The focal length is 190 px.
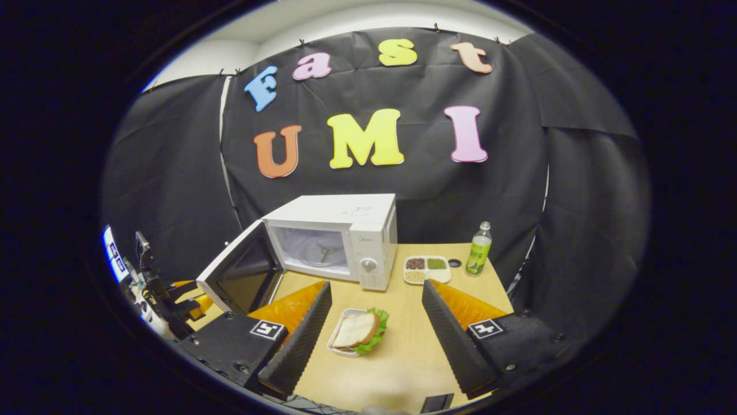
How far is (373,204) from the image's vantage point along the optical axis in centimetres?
60.9

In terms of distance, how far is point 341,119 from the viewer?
0.786m

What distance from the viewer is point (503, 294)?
38.5 centimetres

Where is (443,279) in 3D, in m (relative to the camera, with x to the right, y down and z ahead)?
(0.221, 0.239, 0.509)

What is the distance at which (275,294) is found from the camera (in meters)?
0.491

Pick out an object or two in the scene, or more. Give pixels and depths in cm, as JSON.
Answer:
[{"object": "sandwich", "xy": [360, 331], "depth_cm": 27.7}]

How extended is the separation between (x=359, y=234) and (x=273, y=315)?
0.356 m

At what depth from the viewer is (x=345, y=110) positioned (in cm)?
77.2

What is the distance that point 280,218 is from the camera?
21.33 inches

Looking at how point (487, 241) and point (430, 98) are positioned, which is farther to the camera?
point (430, 98)

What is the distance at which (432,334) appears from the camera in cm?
32.7

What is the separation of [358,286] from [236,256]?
380 mm

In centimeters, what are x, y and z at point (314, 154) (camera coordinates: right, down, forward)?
(-27.8, -31.5, 83.8)

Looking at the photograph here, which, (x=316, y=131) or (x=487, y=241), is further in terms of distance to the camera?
(x=316, y=131)

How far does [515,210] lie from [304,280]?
0.991 m

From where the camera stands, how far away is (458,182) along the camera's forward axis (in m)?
0.756

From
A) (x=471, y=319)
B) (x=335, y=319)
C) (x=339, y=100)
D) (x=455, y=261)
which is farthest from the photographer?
(x=339, y=100)

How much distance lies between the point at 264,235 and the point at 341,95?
0.792 metres
